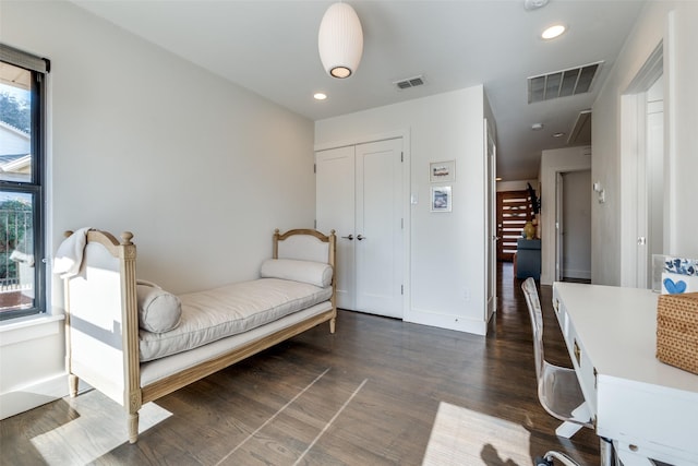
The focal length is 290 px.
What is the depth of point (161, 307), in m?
1.495
